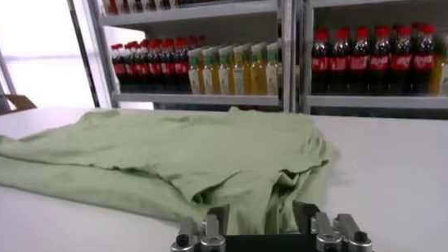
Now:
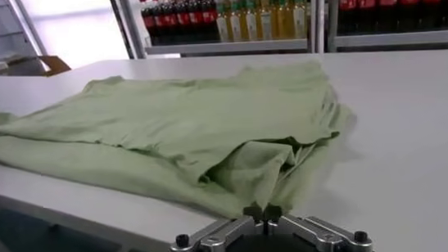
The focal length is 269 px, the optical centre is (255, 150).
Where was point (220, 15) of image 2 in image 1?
[192, 68]
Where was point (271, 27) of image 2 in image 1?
[243, 82]
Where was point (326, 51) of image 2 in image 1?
[298, 108]
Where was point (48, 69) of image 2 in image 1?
[14, 107]
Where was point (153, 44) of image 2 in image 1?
[122, 91]
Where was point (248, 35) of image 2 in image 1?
[220, 89]
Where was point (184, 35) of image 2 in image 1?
[155, 84]
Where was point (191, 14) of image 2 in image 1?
[163, 64]
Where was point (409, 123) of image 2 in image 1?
[380, 221]
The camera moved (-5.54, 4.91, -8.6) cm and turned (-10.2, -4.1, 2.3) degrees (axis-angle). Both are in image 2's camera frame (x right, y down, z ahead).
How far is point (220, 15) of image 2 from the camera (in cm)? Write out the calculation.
Match in image 1: (192, 68)
Lens distortion: small
Without the rotation = (192, 68) rotated by (10.2, 4.1, -2.3) degrees = (204, 16)
Parallax in x = 204 − 220 = -16 px
Pixels from centre = 204 − 255 = -51 px
Depth = (focal length × move right − pixels from centre × move ahead) ÷ parallax = (269 × (-5.54) − (-51) × (-8.6)) ÷ (-16) = (-1490.26 − 438.6) ÷ (-16) = -1928.86 ÷ (-16) = 120.6 cm
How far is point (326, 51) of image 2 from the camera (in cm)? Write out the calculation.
Match in image 1: (298, 108)
Lens distortion: small
Without the rotation = (298, 108) rotated by (10.2, 4.1, -2.3) degrees = (318, 54)
Parallax in x = 318 − 326 = -8 px, too small to triangulate
Depth by eye ≈ 106.4 cm
